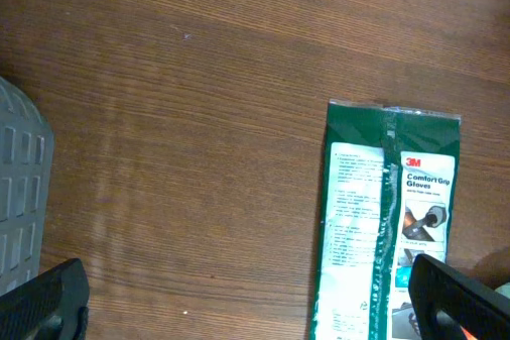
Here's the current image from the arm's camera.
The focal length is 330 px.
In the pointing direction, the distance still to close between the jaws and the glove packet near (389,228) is eighteen centimetres.
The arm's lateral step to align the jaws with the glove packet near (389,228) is thirteen centimetres to the right.
